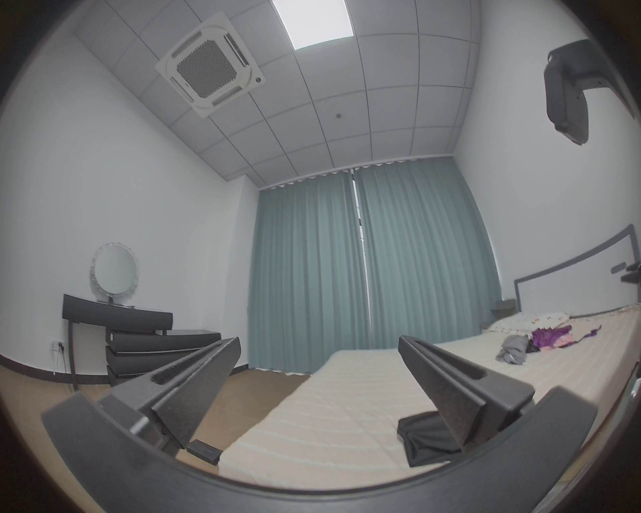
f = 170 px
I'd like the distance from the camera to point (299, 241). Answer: 2.38 m
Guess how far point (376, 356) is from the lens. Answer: 1.25 m
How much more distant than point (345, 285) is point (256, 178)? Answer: 0.65 m
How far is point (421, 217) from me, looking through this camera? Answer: 2.00 m
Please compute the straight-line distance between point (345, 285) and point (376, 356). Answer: 0.92 m
